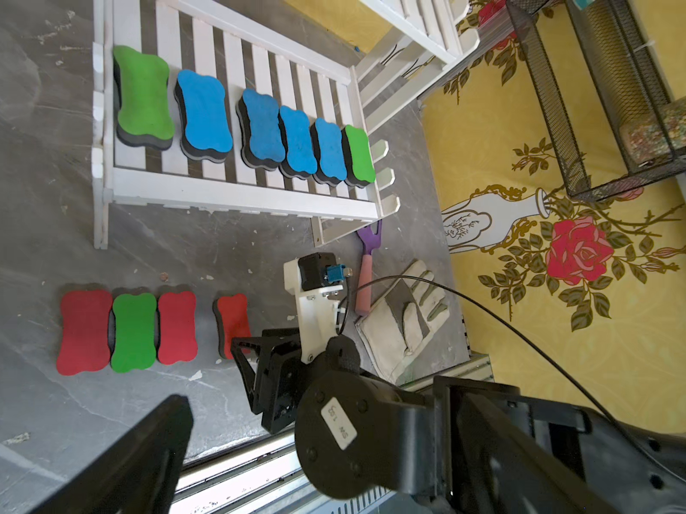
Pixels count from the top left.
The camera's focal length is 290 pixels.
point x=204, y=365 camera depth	328 millimetres
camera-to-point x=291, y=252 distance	441 millimetres
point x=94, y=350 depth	253 millimetres
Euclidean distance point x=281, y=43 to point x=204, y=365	369 millimetres
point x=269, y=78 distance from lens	316 millimetres
